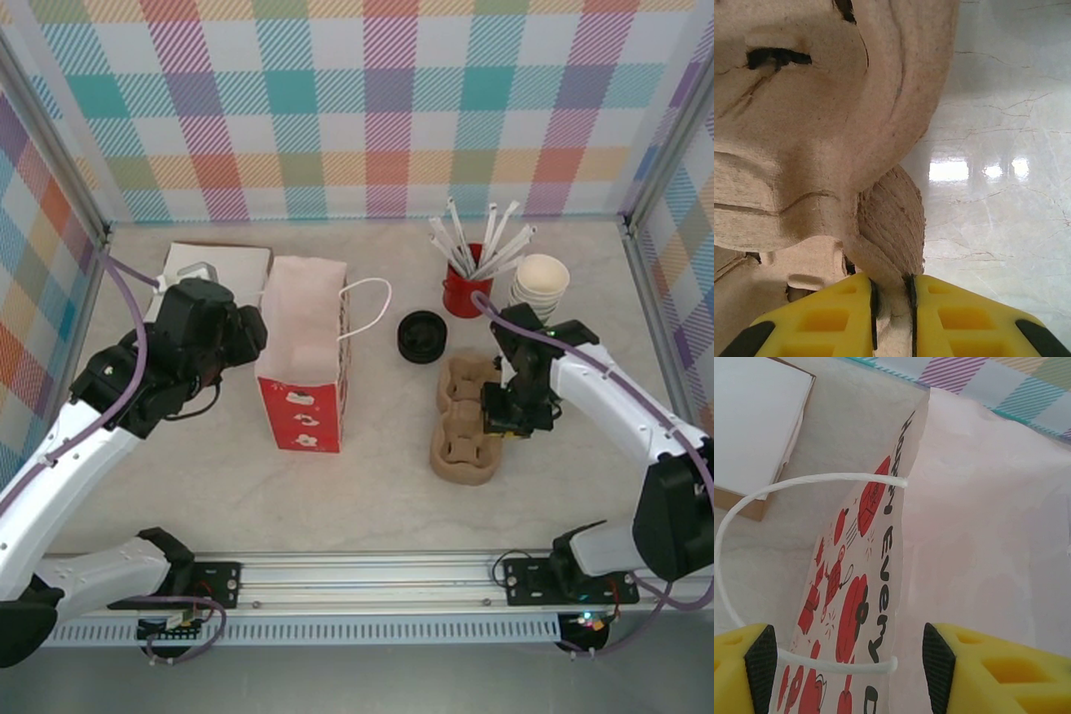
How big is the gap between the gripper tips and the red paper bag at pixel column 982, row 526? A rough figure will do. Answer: 21 cm.
